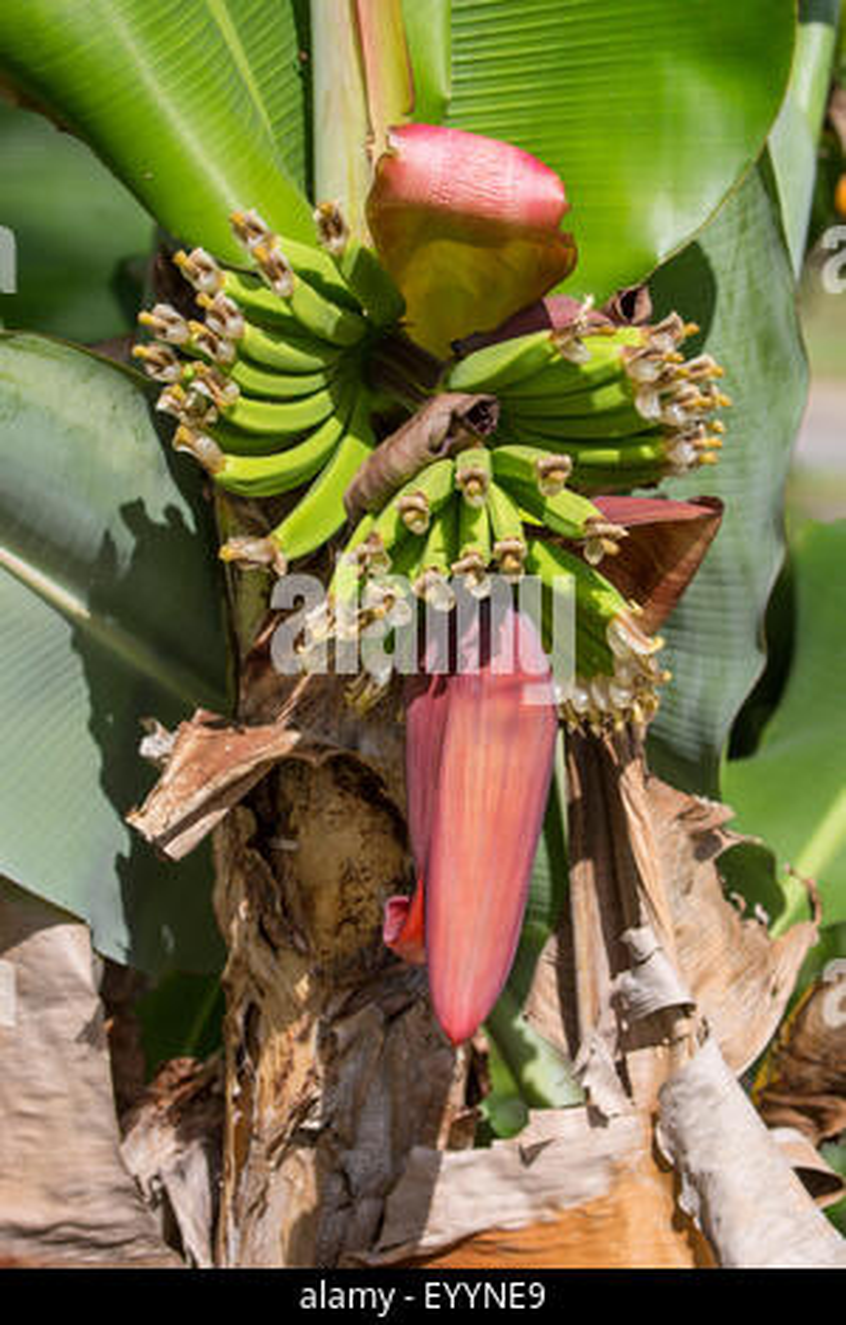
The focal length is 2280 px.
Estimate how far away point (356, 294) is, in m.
1.370
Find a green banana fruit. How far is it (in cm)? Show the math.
Position in the image: (328, 491)
Endpoints: (289, 559), (368, 393)
Size in the image = √((368 − 289)² + (559 − 393)²) = 184 px
True size ≈ 11.2 cm
Distance = focal length × true size ÷ size in the image = 2280 × 11.2 ÷ 184 = 138.8 cm
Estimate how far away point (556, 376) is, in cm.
131.6
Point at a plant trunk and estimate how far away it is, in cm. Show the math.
Position in the image: (325, 1002)
Endpoints: (320, 1261), (325, 680)
Size in the image = √((325 − 320)² + (1261 − 680)²) = 581 px
True size ≈ 37.5 cm
Distance = focal length × true size ÷ size in the image = 2280 × 37.5 ÷ 581 = 147.2 cm
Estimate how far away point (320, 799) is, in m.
1.453
